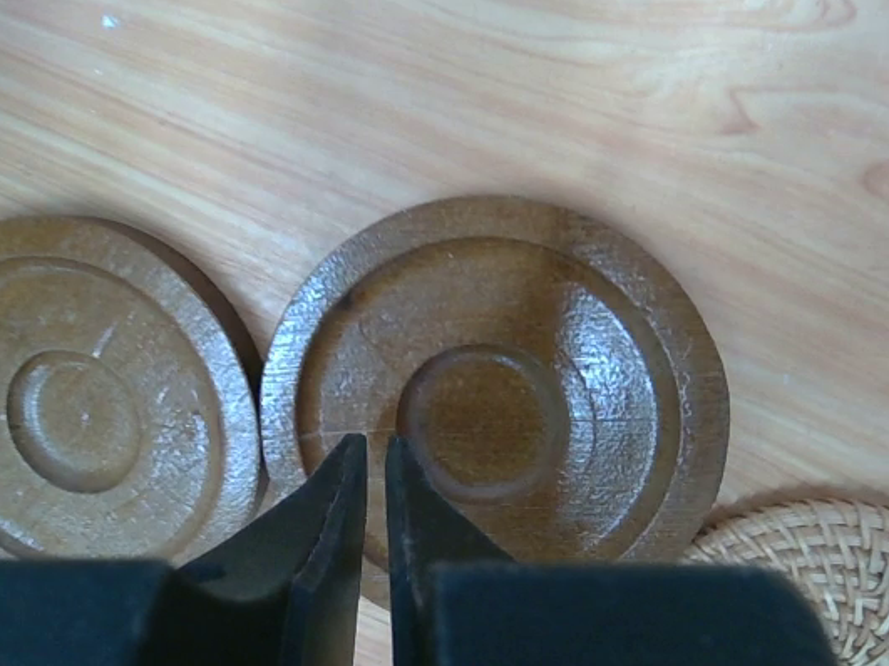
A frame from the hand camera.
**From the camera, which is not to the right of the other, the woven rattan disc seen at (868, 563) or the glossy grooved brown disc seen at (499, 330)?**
The glossy grooved brown disc.

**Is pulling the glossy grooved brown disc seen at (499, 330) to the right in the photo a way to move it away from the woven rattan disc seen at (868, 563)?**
No.

